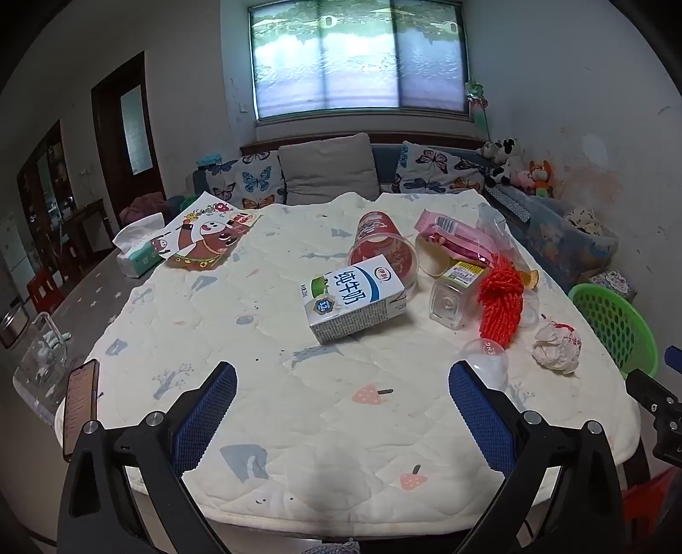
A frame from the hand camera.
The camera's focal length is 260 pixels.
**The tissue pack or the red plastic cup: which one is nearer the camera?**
the red plastic cup

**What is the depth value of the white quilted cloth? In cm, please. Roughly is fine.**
22 cm

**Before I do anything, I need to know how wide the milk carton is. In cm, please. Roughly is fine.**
7 cm

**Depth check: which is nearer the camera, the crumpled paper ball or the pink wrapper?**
the crumpled paper ball

